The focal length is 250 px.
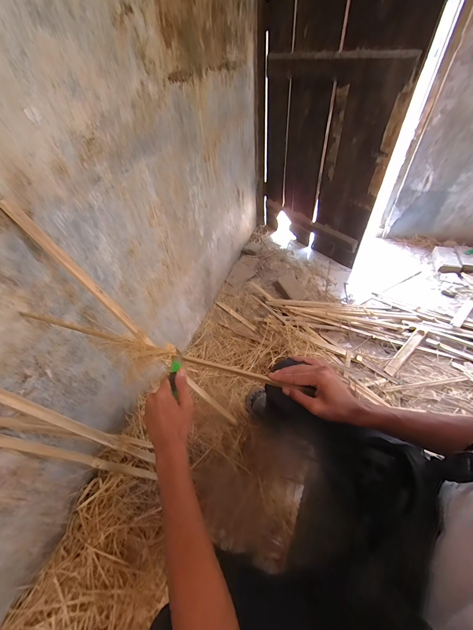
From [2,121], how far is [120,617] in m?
1.11

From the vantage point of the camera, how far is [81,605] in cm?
63.4

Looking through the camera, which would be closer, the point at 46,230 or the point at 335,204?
the point at 46,230

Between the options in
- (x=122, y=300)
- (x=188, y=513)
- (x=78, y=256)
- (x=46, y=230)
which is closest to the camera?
(x=188, y=513)

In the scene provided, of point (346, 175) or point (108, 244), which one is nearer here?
point (108, 244)

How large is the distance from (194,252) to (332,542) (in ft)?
3.38

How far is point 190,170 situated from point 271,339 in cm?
77.8

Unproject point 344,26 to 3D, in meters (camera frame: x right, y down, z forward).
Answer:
(0.450, -1.208, 1.029)

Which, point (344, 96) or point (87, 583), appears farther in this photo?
point (344, 96)

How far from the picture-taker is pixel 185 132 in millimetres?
878

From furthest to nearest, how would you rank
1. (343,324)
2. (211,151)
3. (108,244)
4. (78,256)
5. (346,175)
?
(346,175) → (343,324) → (211,151) → (108,244) → (78,256)

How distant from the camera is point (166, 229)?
2.888 feet

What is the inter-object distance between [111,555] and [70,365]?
547 millimetres

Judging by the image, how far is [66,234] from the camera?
0.55 metres

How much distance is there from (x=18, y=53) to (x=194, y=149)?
0.62 meters

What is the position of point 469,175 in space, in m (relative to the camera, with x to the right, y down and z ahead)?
(1.287, -0.771, 1.358)

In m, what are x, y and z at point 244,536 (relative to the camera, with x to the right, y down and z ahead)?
(0.022, 0.649, 0.721)

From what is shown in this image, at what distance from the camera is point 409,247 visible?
1.68 m

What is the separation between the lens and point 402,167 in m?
1.49

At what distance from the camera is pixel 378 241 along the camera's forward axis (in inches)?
69.62

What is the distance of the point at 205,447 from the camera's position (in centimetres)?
80.0

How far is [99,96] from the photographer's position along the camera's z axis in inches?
21.87

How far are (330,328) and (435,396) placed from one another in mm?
471
